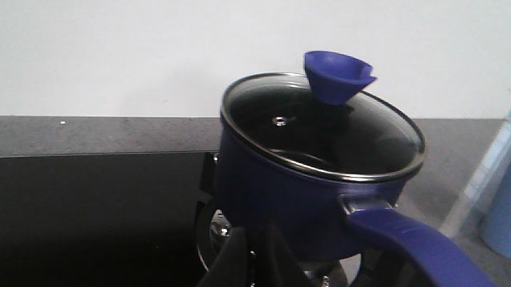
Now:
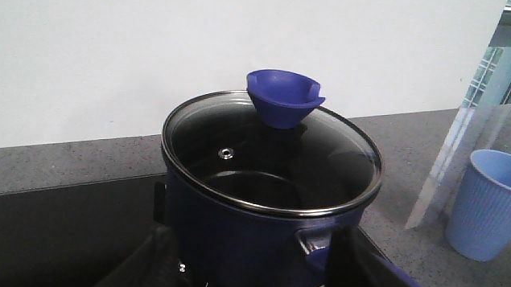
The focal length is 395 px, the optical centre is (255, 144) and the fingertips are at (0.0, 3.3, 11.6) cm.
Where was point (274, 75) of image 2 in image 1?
[329, 56]
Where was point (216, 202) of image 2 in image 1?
[267, 160]
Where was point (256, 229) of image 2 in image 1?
[301, 189]
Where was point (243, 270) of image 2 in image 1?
[285, 228]
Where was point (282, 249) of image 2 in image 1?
[324, 210]
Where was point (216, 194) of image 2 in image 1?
[268, 154]
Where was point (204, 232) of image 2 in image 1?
[253, 190]
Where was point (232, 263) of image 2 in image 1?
[276, 220]
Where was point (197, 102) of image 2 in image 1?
[254, 79]
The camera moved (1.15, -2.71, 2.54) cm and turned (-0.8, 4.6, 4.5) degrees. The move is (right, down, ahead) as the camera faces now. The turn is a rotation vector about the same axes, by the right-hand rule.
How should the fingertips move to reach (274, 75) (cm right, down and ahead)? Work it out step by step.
Match in image 1: (329, 56)
Lens distortion: small
Without the rotation = (329, 56) rotated by (0.8, -4.6, -4.5) degrees = (290, 47)
Parallax in y = 47 - 75 = -28 px
Pixels from centre = 47 - 144 = -97 px
Depth = (focal length * move down - pixels from centre * move ahead) / parallax = (395 * (-2.71) - (-97) * 2.54) / (-28) = (-1070.45 - (-246.38)) / (-28) = -824.07 / (-28) = 29.4 cm
Right of the camera = (x - centre x) * depth / focal length = (274 - 255) * 29.4 / 395 = 1.4 cm
Down from the camera = (y - centre y) * depth / focal length = (75 - 144) * 29.4 / 395 = -5.1 cm
Offset = (right, down, depth) - fingertips = (1.4, -5.1, 29.4) - (0.0, 3.3, 11.6) = (1.4, -8.4, 17.8) cm
Between the fingers? no
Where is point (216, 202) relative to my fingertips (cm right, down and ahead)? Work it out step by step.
Match in image 1: (267, 160)
Lens distortion: small
Without the rotation = (267, 160) rotated by (0.8, -4.6, -4.5) degrees = (236, 155)
Parallax in y = 155 - 202 = -47 px
Pixels from centre = 155 - 144 = 11 px
Depth = (focal length * move down - pixels from centre * move ahead) / parallax = (395 * (-2.71) - 11 * 2.54) / (-47) = (-1070.45 - 27.94) / (-47) = -1098.39 / (-47) = 23.4 cm
Right of the camera = (x - centre x) * depth / focal length = (216 - 255) * 23.4 / 395 = -2.3 cm
Down from the camera = (y - centre y) * depth / focal length = (202 - 144) * 23.4 / 395 = 3.4 cm
Offset = (right, down, depth) - fingertips = (-2.3, 3.4, 23.4) - (0.0, 3.3, 11.6) = (-2.3, 0.1, 11.8) cm
Between the fingers? no
